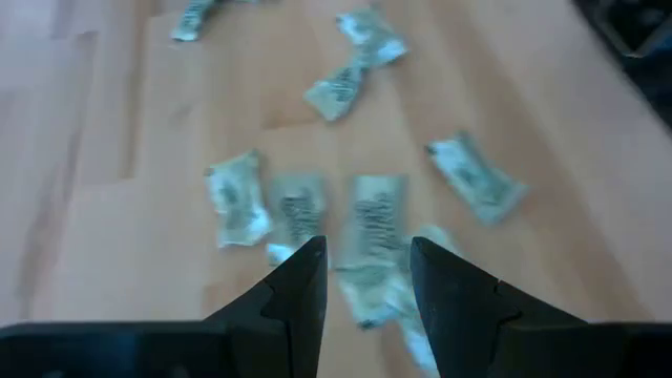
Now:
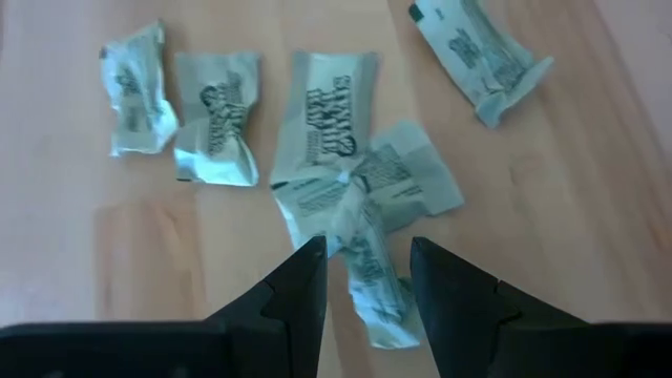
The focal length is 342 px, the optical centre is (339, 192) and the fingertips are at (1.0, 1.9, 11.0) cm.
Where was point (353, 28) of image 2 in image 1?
[388, 158]
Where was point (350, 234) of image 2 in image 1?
[398, 305]
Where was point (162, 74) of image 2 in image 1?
[258, 189]
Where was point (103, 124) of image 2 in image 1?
[209, 223]
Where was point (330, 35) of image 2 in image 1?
[372, 162]
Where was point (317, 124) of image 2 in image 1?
[367, 225]
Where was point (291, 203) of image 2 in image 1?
[352, 282]
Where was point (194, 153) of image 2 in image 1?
[280, 245]
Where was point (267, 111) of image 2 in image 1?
[331, 216]
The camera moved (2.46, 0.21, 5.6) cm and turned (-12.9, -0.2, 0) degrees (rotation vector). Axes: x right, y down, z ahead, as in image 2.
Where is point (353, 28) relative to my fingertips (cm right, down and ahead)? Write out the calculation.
In image 1: (388, 158)
Lens distortion: small
With the camera's turn undone = (388, 158) rotated by (12.9, 0.2, 0) degrees = (392, 77)
Parallax in y = 77 - 28 = 49 px
Pixels from centre = 77 - 192 = -115 px
Depth = (focal length * move down - pixels from centre * move ahead) / parallax = (342 * 0.21 - (-115) * 5.6) / 49 = (71.82 - (-644)) / 49 = 715.82 / 49 = 14.6 cm
Right of the camera = (x - centre x) * depth / focal length = (353 - 339) * 14.6 / 342 = 0.6 cm
Down from the camera = (y - centre y) * depth / focal length = (28 - 192) * 14.6 / 342 = -7.0 cm
Offset = (right, down, depth) - fingertips = (0.6, -7.0, 14.6) - (1.0, 1.9, 11.0) = (-0.4, -8.9, 3.6) cm
Between the fingers? no
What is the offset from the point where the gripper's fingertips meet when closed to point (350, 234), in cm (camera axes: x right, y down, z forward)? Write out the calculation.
In image 1: (398, 305)
Lens distortion: small
With the camera's turn undone = (398, 305) rotated by (12.9, 0.2, 0) degrees = (396, 224)
Parallax in x = 396 - 350 = 46 px
Pixels from centre = 396 - 339 = 57 px
Depth = (focal length * move right - pixels from centre * move ahead) / parallax = (342 * 2.46 - 57 * 5.6) / 46 = (841.32 - 319.2) / 46 = 522.12 / 46 = 11.4 cm
Right of the camera = (x - centre x) * depth / focal length = (350 - 339) * 11.4 / 342 = 0.4 cm
Down from the camera = (y - centre y) * depth / focal length = (234 - 192) * 11.4 / 342 = 1.4 cm
Offset = (right, down, depth) - fingertips = (0.4, 1.4, 11.4) - (1.0, 1.9, 11.0) = (-0.6, -0.5, 0.4) cm
Between the fingers? yes
